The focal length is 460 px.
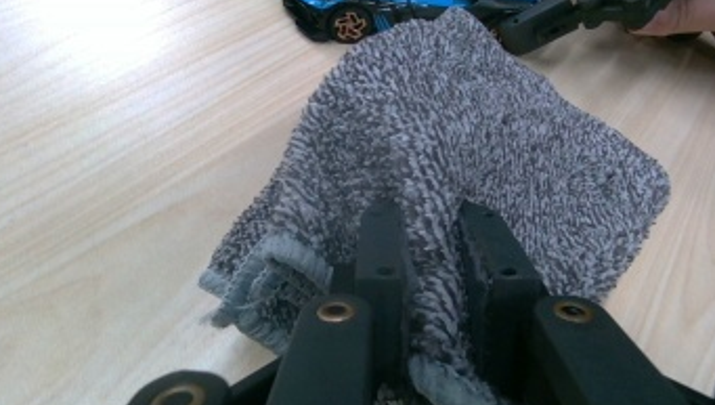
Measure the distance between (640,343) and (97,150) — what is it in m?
0.24

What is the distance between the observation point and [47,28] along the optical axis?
0.23m

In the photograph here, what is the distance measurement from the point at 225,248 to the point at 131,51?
13.8 centimetres

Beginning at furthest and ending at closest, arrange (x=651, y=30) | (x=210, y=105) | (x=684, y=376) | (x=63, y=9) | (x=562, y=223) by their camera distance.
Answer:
(x=651, y=30) > (x=63, y=9) > (x=210, y=105) > (x=684, y=376) > (x=562, y=223)

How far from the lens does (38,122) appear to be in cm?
19.7

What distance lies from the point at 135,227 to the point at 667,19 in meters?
0.29

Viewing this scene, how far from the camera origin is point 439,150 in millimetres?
110

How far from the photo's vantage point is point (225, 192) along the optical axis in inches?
7.53

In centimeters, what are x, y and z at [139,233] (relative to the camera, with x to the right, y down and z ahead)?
(-8.2, 1.2, 17.6)

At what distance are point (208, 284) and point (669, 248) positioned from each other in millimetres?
203

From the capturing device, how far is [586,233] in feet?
0.36

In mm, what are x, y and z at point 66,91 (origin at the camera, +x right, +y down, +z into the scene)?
(-128, -49, 208)

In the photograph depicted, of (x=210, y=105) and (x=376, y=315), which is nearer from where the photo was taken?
(x=376, y=315)

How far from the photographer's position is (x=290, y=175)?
0.12 metres

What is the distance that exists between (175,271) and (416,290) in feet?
0.38

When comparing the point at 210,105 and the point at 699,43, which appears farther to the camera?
the point at 699,43

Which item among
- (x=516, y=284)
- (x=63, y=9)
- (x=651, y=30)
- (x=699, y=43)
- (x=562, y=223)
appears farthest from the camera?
(x=699, y=43)

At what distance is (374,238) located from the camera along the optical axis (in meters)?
0.09

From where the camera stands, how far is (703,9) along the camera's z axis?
245 millimetres

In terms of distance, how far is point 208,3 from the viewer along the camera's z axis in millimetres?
253

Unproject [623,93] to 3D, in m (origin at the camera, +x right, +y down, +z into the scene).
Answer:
(0.158, -0.065, 0.262)

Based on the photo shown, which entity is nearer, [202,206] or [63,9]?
[202,206]

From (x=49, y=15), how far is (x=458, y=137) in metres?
0.22
